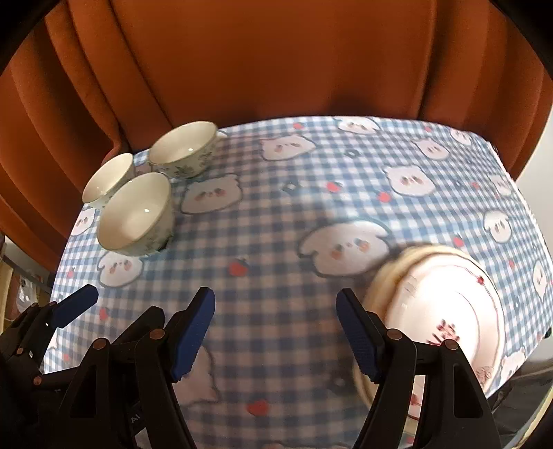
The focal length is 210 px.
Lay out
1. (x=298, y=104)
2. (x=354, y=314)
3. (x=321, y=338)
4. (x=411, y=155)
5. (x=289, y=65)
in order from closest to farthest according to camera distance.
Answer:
(x=354, y=314), (x=321, y=338), (x=289, y=65), (x=411, y=155), (x=298, y=104)

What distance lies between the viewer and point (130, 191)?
256 mm

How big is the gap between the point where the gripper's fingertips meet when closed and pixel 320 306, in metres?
0.105

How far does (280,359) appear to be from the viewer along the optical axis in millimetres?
189

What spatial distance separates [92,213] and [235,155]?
34.4 centimetres

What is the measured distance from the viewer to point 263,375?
0.181 m

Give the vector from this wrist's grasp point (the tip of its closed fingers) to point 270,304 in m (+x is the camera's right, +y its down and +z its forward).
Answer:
(-0.005, 0.036, 0.092)

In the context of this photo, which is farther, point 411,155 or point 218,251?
point 411,155

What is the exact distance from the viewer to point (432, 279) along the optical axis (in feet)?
0.565

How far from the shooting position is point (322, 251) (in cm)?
25.0

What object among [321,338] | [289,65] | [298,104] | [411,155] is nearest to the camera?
[321,338]

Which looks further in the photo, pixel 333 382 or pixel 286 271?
pixel 286 271

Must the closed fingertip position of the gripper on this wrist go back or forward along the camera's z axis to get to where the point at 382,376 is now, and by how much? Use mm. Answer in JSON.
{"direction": "back", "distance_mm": 72}

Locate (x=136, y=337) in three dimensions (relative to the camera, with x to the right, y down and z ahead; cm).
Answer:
(-7.8, 5.7, 9.1)

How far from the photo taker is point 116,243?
227mm

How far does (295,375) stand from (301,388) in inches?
0.60

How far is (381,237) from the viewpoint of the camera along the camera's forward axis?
0.251 metres

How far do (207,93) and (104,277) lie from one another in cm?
39.5

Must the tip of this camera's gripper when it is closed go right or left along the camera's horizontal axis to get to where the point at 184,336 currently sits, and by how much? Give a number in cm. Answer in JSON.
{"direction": "left", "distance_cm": 3.8}

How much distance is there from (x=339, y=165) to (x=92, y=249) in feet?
1.542

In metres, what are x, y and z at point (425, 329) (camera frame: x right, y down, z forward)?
(0.152, 0.093, 0.160)

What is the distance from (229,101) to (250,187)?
0.739ft

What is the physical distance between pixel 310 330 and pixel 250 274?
0.305ft

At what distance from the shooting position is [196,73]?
0.991ft

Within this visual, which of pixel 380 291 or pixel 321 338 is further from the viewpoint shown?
pixel 321 338

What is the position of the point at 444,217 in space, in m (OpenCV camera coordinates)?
(0.267, -0.031, 0.256)

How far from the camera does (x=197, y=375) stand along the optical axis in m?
0.182
